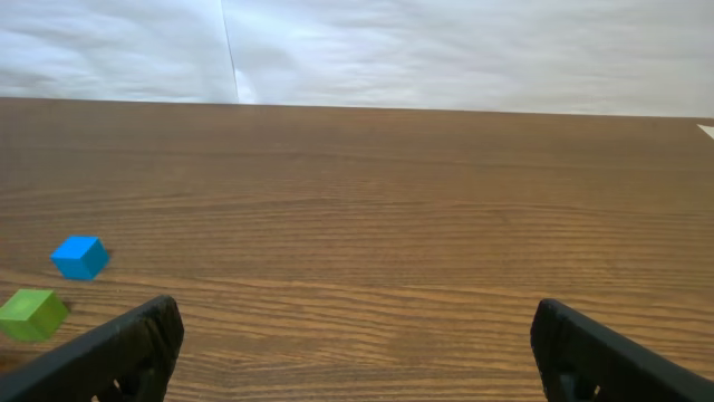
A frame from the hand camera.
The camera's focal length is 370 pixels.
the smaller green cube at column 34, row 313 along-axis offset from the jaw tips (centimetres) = 11.3
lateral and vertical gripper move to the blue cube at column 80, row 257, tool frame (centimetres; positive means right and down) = -23.1, 10.7
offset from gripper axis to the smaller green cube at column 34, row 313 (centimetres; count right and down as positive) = -23.1, 11.6
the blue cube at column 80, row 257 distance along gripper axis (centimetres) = 16.7
